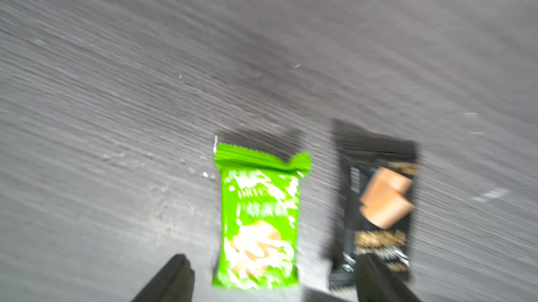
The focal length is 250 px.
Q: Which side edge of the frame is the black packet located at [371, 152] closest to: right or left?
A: right
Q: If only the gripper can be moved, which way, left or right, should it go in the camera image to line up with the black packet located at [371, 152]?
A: right
